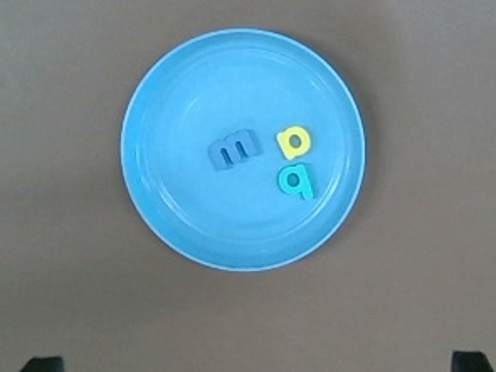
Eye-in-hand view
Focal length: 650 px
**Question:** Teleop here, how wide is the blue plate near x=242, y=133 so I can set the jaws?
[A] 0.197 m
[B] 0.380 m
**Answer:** A

